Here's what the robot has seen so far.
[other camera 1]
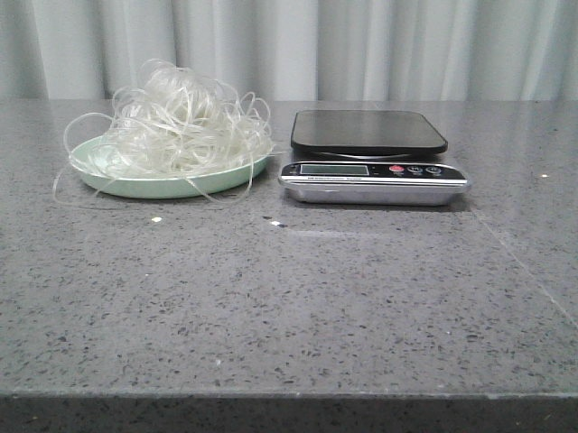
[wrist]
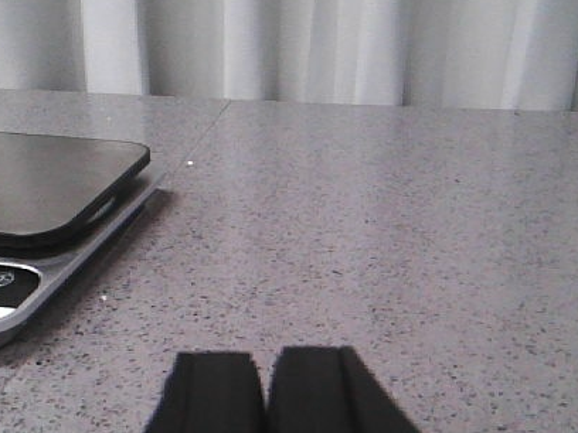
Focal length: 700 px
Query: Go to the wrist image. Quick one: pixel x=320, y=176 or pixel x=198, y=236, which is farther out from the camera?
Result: Pixel x=320, y=176.
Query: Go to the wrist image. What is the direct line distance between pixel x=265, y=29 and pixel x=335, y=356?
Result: ~637 mm
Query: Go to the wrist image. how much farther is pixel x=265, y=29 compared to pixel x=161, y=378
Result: I'd say 423 mm.
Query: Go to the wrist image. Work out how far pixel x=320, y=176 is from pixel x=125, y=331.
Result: 237 mm or so.
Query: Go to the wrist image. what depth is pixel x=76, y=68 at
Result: Estimated at 763 mm.
